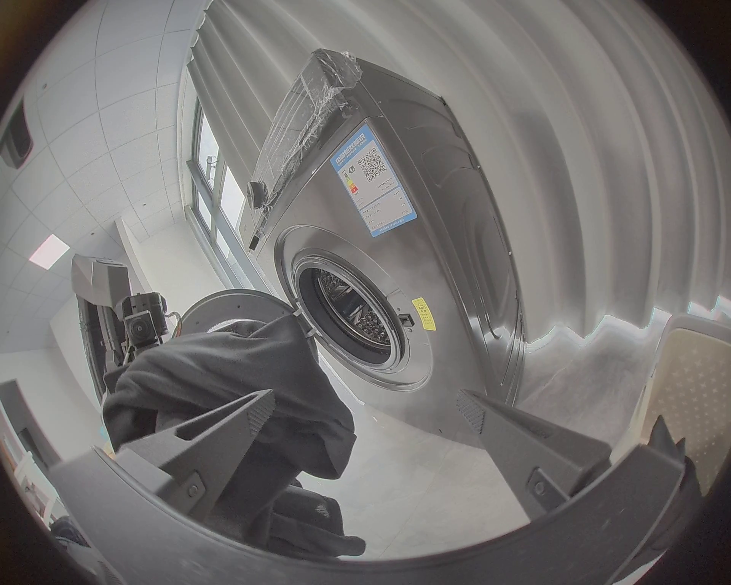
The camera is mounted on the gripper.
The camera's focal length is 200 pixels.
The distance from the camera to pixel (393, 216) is 20.5 cm.
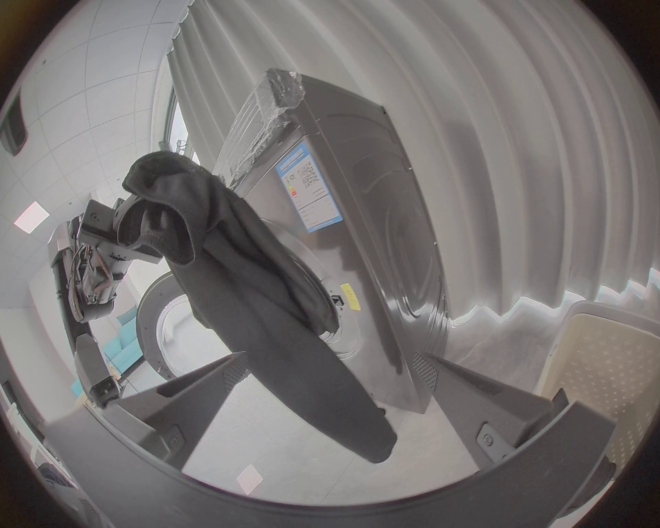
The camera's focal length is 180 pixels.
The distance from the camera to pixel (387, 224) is 28.2 cm.
